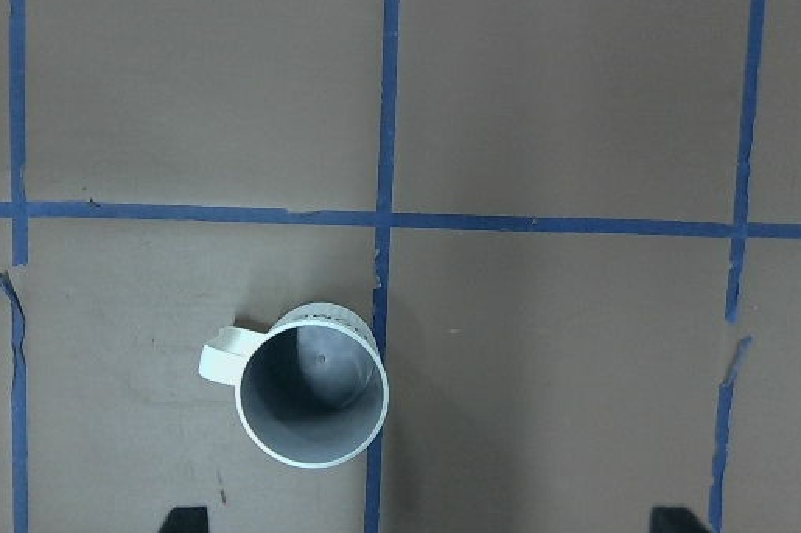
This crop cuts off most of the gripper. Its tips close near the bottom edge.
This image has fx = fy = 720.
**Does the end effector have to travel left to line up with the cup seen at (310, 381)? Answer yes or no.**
Yes

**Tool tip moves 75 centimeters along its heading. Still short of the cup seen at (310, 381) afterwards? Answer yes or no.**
No

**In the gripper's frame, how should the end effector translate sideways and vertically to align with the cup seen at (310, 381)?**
5.2 centimeters left; 5.5 centimeters down

